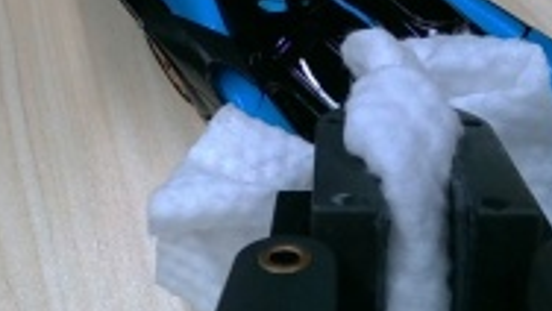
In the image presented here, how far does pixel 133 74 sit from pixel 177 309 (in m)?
0.069

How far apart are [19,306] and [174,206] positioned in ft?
0.229

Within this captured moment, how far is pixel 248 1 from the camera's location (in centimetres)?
14.4

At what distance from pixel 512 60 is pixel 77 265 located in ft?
0.340

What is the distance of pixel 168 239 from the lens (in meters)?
0.096

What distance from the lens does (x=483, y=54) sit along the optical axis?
92 millimetres

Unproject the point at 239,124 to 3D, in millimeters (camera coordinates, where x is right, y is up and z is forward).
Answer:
(-5, 5, 98)

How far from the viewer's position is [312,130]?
11.0cm

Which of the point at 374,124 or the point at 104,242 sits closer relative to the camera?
the point at 374,124

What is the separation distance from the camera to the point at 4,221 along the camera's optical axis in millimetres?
158

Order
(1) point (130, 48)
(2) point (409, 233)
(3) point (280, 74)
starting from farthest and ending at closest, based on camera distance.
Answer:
(1) point (130, 48) > (3) point (280, 74) > (2) point (409, 233)

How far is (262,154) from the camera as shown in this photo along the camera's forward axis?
3.75 inches

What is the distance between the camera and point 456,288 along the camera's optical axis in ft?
0.253

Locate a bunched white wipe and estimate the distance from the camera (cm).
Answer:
(418, 95), 8.5 cm

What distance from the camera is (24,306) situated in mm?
144

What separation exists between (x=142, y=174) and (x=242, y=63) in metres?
0.041

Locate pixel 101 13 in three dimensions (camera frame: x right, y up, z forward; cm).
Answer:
(-5.1, 4.3, 19.3)

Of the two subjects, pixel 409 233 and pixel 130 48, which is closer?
pixel 409 233
